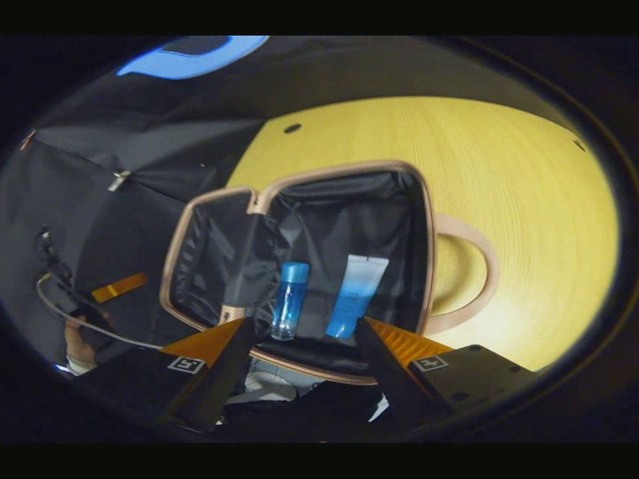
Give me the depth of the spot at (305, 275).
about 0.279 m
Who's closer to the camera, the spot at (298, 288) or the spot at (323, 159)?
the spot at (298, 288)
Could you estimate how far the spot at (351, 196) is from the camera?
about 0.287 m
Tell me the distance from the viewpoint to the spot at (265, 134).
about 0.535 m
